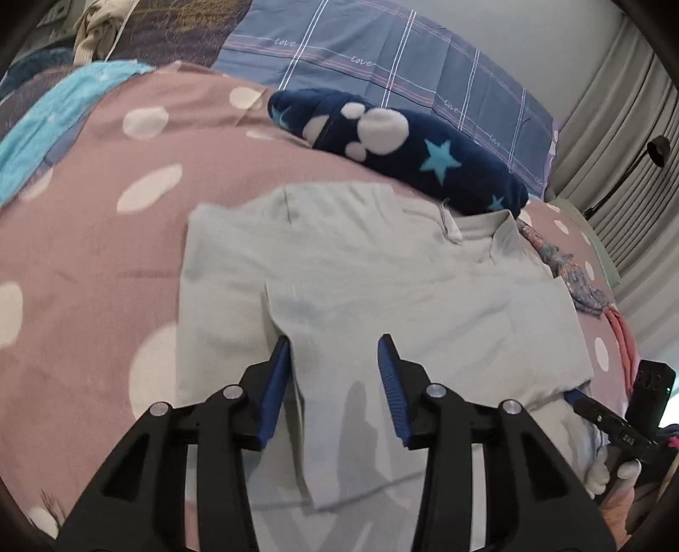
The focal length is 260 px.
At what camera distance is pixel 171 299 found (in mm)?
127

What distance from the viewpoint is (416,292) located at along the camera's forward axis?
0.599ft

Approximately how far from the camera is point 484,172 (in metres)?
0.267

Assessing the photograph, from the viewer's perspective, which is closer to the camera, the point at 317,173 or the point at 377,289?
the point at 377,289

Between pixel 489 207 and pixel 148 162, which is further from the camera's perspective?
pixel 489 207

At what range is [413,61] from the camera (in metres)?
0.630

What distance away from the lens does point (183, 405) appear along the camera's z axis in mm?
90

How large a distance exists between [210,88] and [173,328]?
431mm

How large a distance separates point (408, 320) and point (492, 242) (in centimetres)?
19.6

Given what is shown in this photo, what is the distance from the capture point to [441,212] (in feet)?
0.863

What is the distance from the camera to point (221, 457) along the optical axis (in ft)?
0.159

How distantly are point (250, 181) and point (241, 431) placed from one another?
0.199 m

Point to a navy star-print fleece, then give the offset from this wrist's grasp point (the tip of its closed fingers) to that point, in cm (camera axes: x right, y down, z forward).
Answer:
[403,149], offset (8.1, -18.5, 14.7)

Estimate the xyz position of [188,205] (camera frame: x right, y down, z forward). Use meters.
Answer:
(-0.113, -0.054, 0.172)

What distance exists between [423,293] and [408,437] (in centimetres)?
13.3

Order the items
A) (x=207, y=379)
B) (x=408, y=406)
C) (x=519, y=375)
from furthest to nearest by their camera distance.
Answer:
(x=519, y=375)
(x=207, y=379)
(x=408, y=406)

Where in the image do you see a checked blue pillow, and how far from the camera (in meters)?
(382,55), 0.611 meters

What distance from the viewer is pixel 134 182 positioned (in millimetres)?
184

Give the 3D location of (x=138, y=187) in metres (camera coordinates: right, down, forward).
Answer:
(-0.183, -0.082, 0.179)

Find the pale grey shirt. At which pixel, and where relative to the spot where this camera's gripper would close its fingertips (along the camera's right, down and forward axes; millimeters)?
[382,272], offset (33, -37, 54)
